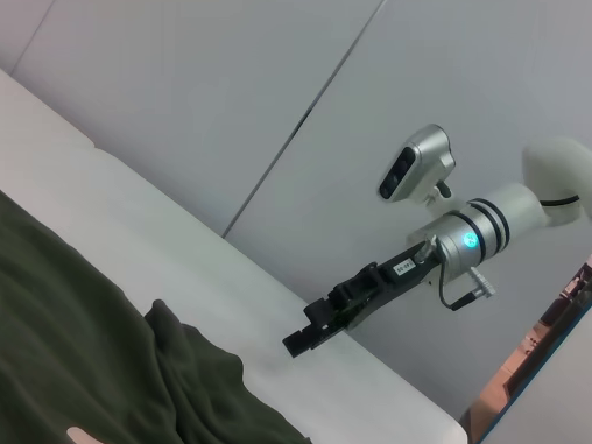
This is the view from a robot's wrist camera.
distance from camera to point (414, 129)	0.88 m
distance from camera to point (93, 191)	0.77 m
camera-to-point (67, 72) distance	0.98 m
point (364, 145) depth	0.90 m
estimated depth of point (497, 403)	2.40 m
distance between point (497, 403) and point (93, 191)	1.96 m
